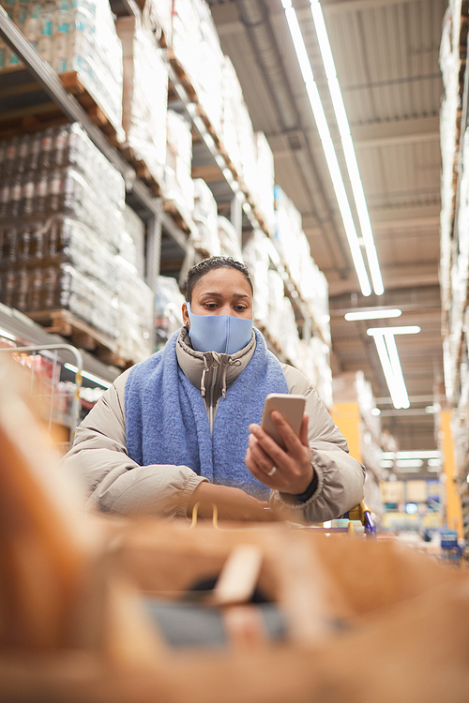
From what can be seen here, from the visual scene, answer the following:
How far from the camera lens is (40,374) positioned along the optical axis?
285cm

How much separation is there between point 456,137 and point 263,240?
2.29 metres

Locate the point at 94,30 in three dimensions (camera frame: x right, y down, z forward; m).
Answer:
(-0.78, -1.80, 3.12)

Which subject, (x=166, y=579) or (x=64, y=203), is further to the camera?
(x=64, y=203)

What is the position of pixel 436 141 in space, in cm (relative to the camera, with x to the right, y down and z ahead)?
(341, -355, 941)

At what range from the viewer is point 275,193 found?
7156mm

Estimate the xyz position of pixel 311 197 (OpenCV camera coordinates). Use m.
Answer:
(1.51, -3.00, 10.84)

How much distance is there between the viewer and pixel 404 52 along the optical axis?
25.4ft

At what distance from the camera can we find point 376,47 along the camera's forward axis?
761 centimetres

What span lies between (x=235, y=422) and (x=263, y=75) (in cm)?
727

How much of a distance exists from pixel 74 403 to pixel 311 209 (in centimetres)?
941

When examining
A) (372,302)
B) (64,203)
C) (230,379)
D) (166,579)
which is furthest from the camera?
(372,302)

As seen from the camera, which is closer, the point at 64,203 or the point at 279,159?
the point at 64,203

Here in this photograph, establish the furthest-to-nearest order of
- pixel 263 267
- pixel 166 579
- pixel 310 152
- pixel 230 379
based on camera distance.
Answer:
pixel 310 152 → pixel 263 267 → pixel 230 379 → pixel 166 579

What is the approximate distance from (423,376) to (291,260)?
46.0 feet

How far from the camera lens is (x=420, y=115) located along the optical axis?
895cm

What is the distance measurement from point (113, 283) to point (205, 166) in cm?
259

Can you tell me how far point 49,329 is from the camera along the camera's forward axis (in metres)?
2.91

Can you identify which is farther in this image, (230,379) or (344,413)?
(344,413)

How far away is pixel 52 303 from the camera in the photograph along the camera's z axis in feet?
9.51

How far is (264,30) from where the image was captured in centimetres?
705

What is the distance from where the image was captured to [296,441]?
131 cm

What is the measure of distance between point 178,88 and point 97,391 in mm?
2431
